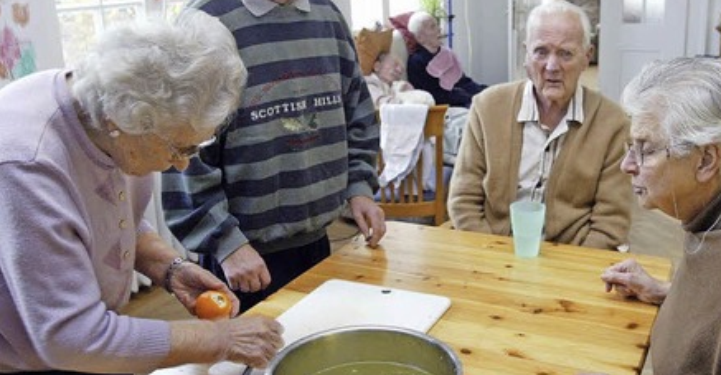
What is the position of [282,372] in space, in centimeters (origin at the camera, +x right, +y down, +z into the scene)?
(-10, 23, 93)

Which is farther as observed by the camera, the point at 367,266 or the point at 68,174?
the point at 367,266

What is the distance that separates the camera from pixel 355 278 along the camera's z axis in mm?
1455

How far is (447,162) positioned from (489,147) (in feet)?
5.68

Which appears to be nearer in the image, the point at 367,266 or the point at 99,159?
the point at 99,159

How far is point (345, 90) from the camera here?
1744 mm

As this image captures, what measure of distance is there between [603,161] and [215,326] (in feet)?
3.63

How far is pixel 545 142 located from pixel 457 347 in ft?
2.72

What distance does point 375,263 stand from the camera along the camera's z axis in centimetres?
153

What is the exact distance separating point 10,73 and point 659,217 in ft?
10.9

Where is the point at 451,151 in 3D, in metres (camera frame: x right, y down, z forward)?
(0.47, -0.19, 3.68)

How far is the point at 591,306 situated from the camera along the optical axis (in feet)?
4.24

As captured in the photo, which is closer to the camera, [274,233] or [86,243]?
[86,243]

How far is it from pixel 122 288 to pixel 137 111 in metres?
0.36

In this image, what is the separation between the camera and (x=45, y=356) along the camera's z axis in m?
0.97

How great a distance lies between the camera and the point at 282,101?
1.57 m

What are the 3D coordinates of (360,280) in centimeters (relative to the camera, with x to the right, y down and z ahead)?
(0, 18, 145)

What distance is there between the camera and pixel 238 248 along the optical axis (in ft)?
4.75

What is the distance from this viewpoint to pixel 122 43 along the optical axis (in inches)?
38.2

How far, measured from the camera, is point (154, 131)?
102 cm

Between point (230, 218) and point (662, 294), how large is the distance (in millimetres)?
837
